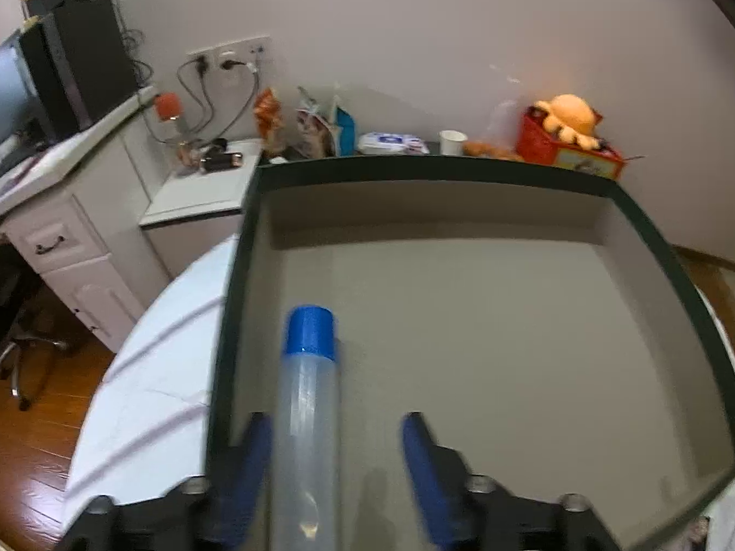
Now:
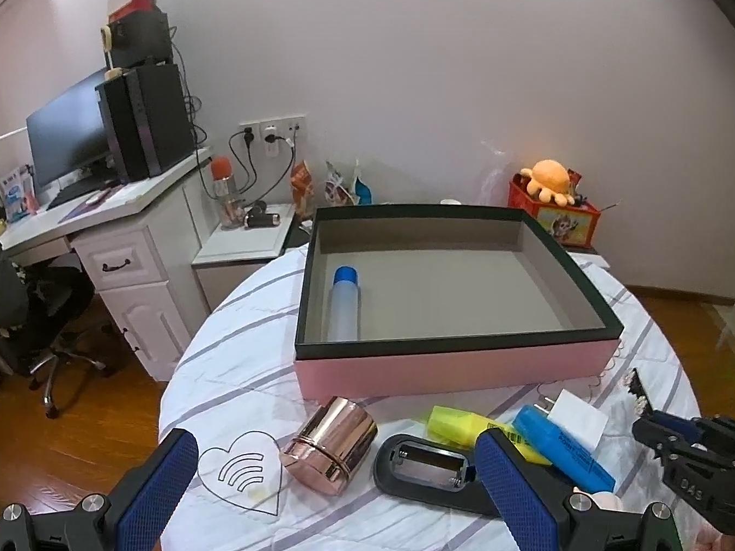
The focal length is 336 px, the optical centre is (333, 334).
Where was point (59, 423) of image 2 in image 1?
[31, 414]
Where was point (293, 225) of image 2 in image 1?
[260, 164]
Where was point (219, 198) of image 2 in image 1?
[168, 141]
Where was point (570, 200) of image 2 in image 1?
[595, 144]
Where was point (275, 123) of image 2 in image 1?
[233, 47]
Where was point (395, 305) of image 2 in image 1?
[418, 388]
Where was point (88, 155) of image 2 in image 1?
[20, 120]
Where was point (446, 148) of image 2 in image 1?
[447, 71]
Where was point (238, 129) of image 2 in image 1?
[187, 59]
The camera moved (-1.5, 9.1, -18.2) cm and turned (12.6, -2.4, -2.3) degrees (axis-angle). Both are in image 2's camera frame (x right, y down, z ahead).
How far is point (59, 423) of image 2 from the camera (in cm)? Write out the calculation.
Same point in image 1: (31, 414)
Lens distortion: too large to triangulate
Depth: about 106.3 cm
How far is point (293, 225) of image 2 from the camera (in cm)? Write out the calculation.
Same point in image 1: (260, 164)
Lens distortion: too large to triangulate
Depth: about 115.3 cm
